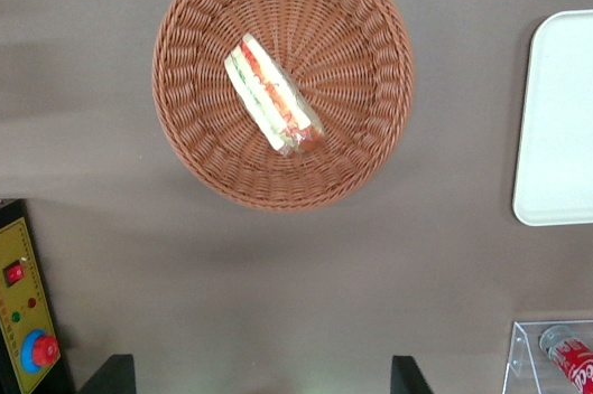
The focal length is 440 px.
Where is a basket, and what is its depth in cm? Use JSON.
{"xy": [320, 12], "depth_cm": 49.6}
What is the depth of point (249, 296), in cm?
64.6
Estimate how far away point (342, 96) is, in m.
0.526
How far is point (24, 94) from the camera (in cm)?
54.6
